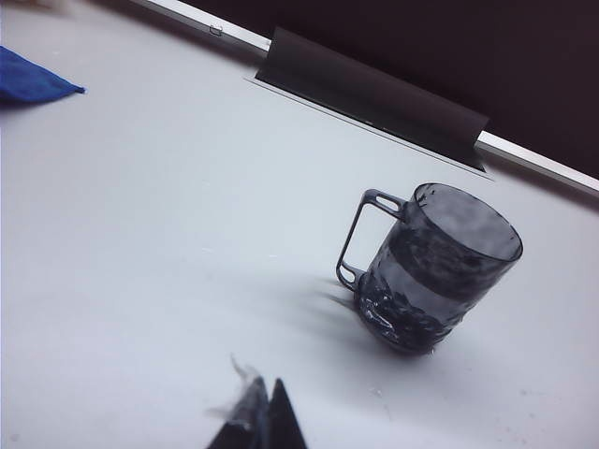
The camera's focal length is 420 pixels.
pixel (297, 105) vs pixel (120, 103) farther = Pixel (297, 105)
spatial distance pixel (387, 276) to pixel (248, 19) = 53.7 cm
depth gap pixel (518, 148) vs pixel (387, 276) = 48.0 cm
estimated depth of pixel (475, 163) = 65.6 cm
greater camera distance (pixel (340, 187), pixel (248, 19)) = Pixel (248, 19)
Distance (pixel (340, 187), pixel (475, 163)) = 31.3 cm
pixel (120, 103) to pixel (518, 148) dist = 65.9 cm
